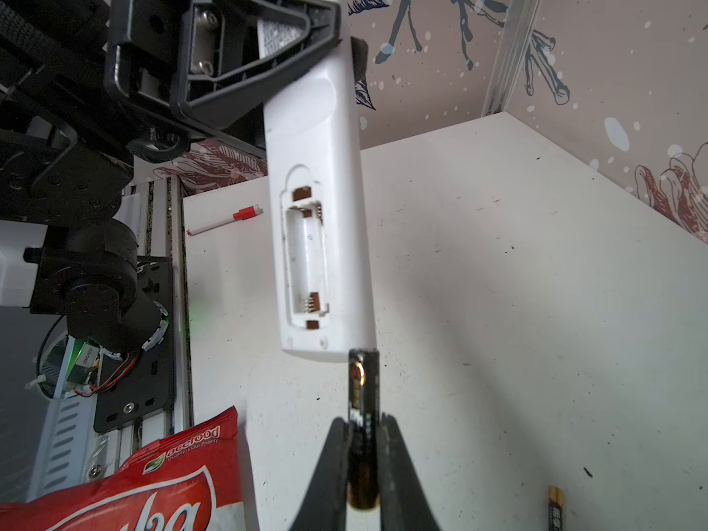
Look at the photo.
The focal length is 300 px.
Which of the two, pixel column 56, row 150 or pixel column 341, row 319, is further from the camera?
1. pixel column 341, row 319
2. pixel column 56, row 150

2

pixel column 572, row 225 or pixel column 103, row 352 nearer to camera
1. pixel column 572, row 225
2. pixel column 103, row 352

2

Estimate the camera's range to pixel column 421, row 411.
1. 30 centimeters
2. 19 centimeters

1

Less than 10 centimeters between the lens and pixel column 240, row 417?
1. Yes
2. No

2

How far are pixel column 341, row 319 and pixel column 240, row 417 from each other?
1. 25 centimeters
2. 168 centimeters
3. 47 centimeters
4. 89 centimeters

1

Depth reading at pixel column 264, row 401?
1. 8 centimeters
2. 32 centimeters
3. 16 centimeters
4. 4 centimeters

2

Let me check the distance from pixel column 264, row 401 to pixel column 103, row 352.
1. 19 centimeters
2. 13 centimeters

1

